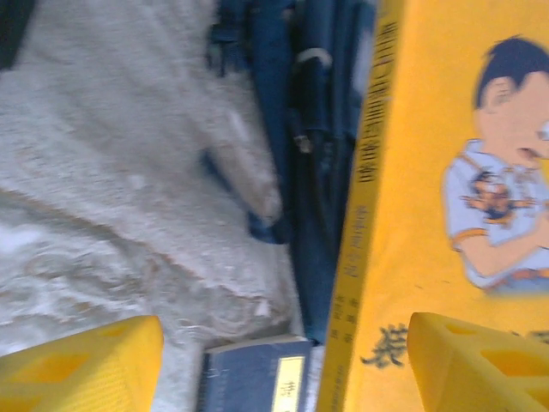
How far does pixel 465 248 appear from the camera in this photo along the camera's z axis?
132 mm

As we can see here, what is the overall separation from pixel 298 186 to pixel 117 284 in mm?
188

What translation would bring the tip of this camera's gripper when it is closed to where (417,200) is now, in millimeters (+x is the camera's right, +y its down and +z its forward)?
(51, -37, 33)

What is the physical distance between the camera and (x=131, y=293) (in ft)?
0.74

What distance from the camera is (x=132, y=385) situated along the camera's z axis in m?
0.08

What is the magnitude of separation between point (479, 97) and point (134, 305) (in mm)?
231

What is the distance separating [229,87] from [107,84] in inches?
4.39

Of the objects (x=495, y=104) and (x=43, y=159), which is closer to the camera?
(x=495, y=104)

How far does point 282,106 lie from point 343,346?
255mm

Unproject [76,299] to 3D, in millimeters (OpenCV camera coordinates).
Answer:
(-121, 55, 199)

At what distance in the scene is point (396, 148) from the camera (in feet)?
0.40

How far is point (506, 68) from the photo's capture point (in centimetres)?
13.7

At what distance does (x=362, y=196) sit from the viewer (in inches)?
4.89

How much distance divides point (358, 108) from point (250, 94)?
13.9 cm

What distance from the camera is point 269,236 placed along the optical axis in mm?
338

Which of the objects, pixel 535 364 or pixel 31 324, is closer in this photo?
pixel 535 364

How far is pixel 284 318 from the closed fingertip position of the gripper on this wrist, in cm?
28.6

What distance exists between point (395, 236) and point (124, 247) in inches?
7.00

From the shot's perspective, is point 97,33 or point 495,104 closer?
point 495,104

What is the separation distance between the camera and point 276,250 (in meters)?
0.35

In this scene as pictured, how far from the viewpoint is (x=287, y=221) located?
13.65 inches

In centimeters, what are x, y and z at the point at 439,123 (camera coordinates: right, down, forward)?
(6.2, -3.2, 12.9)

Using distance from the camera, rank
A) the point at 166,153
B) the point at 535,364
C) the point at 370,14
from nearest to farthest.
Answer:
the point at 535,364 → the point at 166,153 → the point at 370,14

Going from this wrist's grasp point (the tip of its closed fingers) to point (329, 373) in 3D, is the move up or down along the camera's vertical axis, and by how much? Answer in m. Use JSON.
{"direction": "down", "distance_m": 0.026}

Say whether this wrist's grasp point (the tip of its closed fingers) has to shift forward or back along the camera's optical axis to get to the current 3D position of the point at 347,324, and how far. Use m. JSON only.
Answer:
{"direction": "forward", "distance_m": 0.027}

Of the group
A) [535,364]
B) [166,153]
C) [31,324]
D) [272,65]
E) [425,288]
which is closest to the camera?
[535,364]

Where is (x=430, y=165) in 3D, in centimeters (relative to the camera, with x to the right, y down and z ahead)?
(5.8, -1.6, 12.8)
